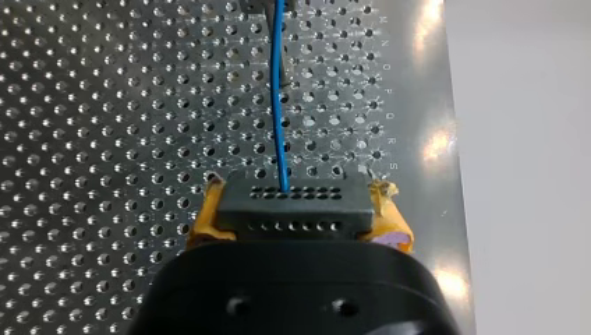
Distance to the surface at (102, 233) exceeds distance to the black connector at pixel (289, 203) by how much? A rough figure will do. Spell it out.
Twenty-one centimetres

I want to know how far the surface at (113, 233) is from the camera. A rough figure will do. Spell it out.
Thirty-two centimetres

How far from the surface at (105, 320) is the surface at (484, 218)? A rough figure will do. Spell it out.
Twenty-nine centimetres

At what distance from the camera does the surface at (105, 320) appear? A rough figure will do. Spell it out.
Thirty-one centimetres

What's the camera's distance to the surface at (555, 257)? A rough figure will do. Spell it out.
Thirty-one centimetres

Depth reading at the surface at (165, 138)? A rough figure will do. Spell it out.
Thirty-three centimetres

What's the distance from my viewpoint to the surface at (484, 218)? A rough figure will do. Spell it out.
Thirty-two centimetres

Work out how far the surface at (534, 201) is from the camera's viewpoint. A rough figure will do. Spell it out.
Thirty-two centimetres

